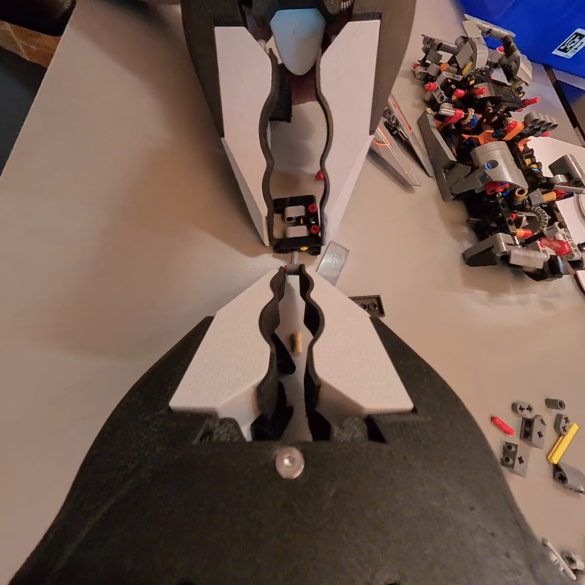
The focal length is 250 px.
I'm trying to figure out if the spot at pixel [308, 553] or the table at [126, 221] is closer to the camera. Which?
Answer:
spot at pixel [308, 553]
Let me know the depth of the spot at pixel [438, 173]. Give it in cm.
Answer:
23.1
Guess how far the spot at pixel [160, 25] is from the lens. Give it in cm.
Answer:
20.4
What distance is the spot at pixel [299, 308] from the camera at in cm?
Answer:
16.0
